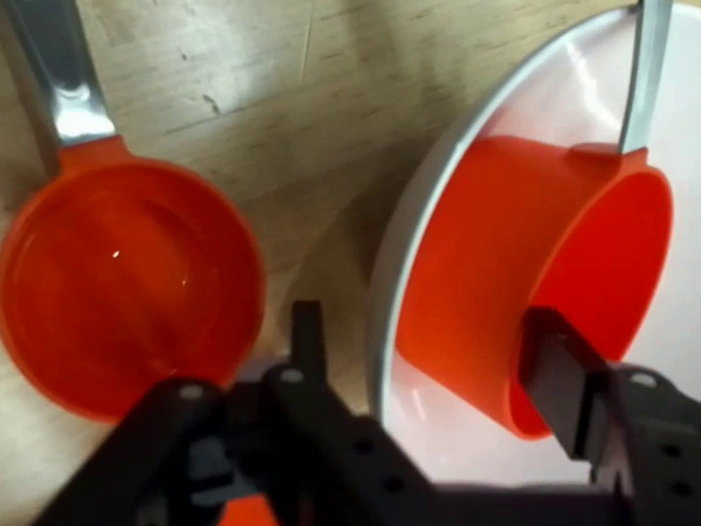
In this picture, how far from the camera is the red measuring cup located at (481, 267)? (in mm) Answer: That's 172 millimetres.
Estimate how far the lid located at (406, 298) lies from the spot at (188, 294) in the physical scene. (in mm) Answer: I don't see any lid in this image.
